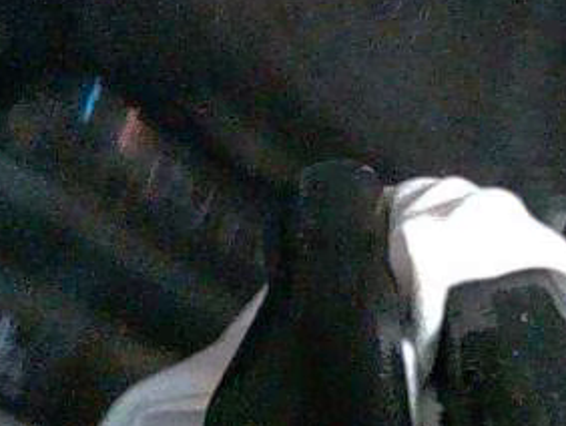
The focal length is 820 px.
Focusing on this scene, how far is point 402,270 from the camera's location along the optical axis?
0.083 m

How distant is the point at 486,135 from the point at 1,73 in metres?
0.209

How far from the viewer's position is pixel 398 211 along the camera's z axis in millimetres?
90

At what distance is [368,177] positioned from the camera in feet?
0.277

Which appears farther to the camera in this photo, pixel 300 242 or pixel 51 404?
pixel 51 404

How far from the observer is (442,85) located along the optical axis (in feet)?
1.139

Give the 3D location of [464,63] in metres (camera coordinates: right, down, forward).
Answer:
(0.080, -0.066, 0.347)

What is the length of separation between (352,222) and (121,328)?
35.4 cm

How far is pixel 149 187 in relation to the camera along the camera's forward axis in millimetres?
376

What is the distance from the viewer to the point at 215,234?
401 millimetres

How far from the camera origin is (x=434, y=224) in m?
0.087

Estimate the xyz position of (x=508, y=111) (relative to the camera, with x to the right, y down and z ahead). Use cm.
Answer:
(10.3, -4.6, 35.9)

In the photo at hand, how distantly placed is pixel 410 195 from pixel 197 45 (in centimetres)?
24.2

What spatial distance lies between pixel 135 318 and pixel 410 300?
1.142 ft

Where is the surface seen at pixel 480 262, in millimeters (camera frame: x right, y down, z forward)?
(20, 5, 83)

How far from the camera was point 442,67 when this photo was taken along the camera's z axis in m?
0.345

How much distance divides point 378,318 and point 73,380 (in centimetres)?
38.5

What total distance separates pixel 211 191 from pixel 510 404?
313 mm

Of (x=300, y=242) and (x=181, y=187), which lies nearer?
(x=300, y=242)

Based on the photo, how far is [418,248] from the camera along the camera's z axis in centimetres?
8.3
